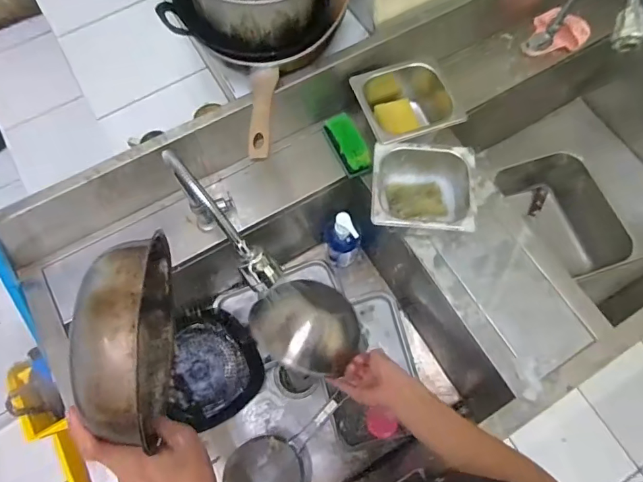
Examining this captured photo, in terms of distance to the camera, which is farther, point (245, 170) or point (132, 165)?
point (245, 170)

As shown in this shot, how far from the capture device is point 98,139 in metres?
1.163

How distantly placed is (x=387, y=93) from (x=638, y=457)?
150.4 cm

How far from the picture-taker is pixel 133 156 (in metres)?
0.725

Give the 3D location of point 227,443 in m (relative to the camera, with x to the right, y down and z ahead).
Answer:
(-0.209, 0.453, 0.969)

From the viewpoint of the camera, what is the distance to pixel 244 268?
0.568 m

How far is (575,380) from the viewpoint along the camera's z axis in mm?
718

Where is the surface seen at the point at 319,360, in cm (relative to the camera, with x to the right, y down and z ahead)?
(-0.3, 18.7, 67.5)

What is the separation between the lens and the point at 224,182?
87.6 centimetres

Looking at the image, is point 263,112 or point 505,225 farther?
point 505,225

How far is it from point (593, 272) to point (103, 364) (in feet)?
3.748

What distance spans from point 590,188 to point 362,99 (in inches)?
25.76

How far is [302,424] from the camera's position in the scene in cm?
98.0

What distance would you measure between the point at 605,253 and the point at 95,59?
136.2 centimetres

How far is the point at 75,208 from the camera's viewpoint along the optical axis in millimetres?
798

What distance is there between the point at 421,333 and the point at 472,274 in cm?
29.6

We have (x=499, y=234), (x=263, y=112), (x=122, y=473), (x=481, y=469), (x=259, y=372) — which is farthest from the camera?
(x=259, y=372)

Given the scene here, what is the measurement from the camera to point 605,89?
119.6 centimetres

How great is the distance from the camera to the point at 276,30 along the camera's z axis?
73.2 cm

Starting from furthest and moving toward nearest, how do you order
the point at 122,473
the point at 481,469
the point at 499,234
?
the point at 499,234, the point at 481,469, the point at 122,473

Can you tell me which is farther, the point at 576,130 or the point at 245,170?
the point at 576,130

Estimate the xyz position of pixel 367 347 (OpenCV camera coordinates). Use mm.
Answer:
(108, 249, 1005)

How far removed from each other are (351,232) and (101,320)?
589mm
